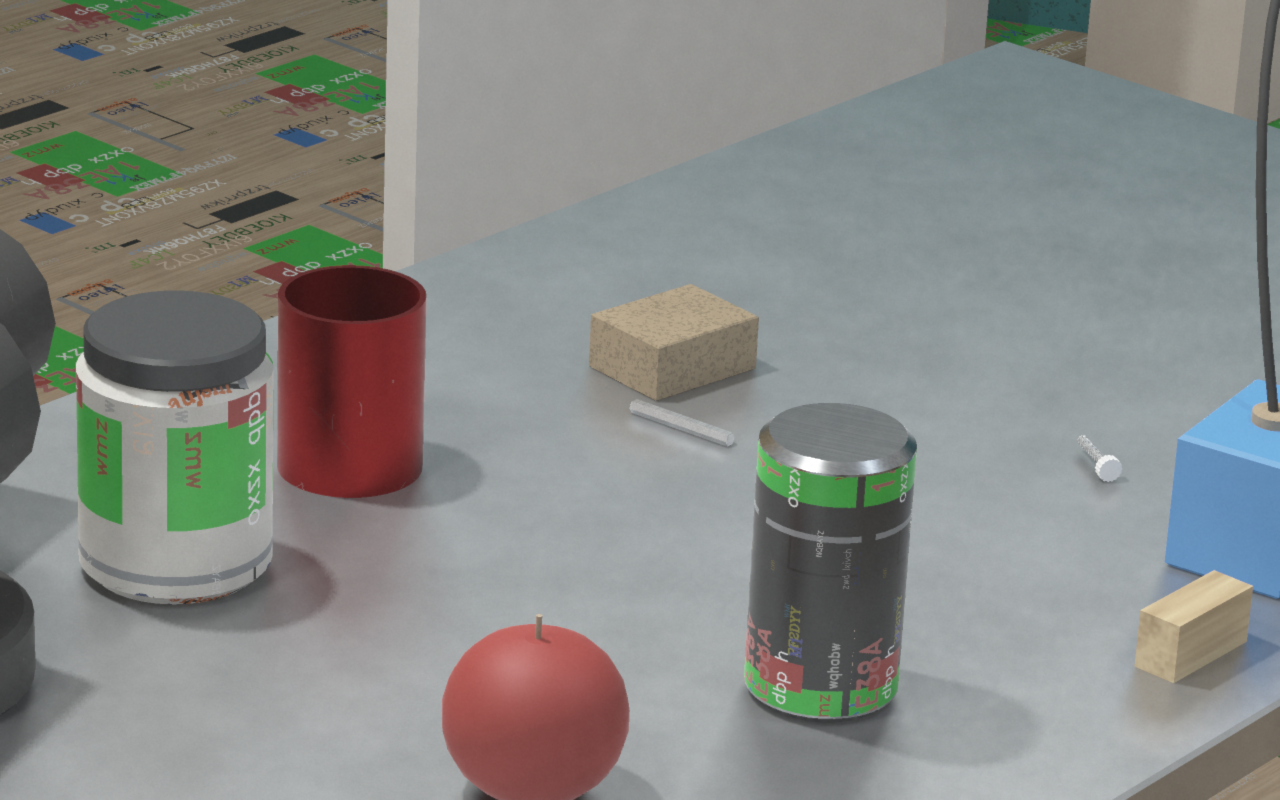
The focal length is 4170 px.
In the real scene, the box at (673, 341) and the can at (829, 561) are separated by 0.34 m, point to point.
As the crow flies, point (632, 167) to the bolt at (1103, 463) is 1.83 m.
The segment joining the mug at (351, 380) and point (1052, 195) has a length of 0.56 m.
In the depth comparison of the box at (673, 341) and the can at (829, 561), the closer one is the can.
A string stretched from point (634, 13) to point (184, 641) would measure 1.97 m.
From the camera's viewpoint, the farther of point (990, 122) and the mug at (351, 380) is point (990, 122).
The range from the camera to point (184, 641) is 1.80 m.
